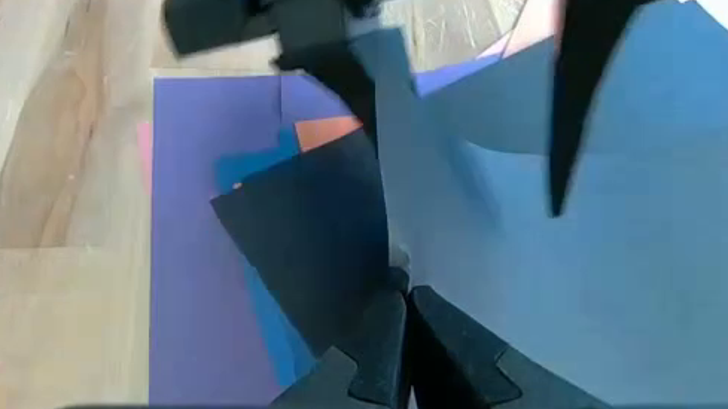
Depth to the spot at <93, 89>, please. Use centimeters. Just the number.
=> 20.4
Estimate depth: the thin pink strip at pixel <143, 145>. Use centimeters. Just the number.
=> 19.3
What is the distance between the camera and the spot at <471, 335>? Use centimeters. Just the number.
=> 7.8
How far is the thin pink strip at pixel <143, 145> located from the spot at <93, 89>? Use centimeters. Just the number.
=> 3.8
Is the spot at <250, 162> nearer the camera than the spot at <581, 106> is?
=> no
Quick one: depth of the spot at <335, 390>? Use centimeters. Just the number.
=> 6.0
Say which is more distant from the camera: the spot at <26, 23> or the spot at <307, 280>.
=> spot at <26, 23>
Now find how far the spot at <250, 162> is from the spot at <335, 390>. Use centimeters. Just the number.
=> 14.8
